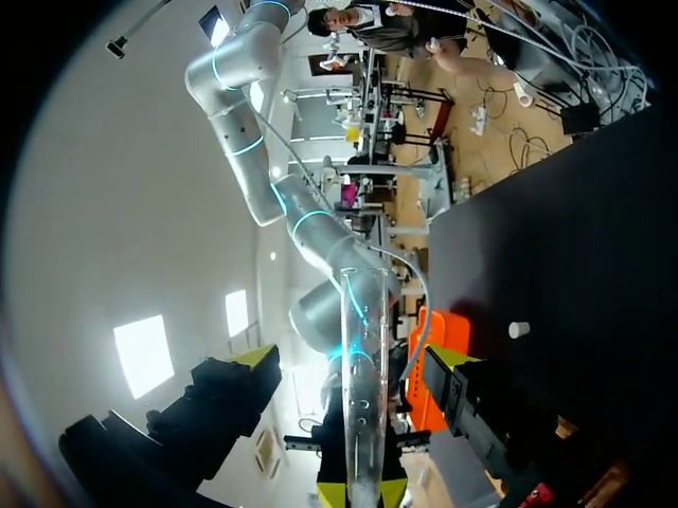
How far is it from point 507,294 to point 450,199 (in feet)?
5.923

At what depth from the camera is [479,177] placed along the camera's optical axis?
142.3cm

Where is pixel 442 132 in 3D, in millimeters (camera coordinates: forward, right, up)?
(1931, 968, 1396)

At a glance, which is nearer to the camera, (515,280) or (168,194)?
(515,280)

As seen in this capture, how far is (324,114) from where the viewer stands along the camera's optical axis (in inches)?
202.59

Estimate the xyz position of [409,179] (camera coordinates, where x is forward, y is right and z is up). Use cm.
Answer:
(338.5, 95.9, 139.4)

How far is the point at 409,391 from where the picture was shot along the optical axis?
51.0cm

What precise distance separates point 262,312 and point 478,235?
12.965ft

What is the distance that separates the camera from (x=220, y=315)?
253.7 centimetres

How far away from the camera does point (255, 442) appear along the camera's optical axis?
2661 millimetres

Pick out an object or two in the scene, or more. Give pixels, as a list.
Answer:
- test tube [360,402]

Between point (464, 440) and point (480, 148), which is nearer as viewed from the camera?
point (464, 440)

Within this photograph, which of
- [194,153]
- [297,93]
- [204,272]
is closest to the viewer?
[194,153]

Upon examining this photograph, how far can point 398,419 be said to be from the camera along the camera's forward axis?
2.502 meters

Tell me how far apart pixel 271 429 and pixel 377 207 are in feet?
17.281

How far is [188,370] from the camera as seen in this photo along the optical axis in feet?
5.538

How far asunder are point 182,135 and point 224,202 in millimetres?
1199

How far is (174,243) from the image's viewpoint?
170.2 cm
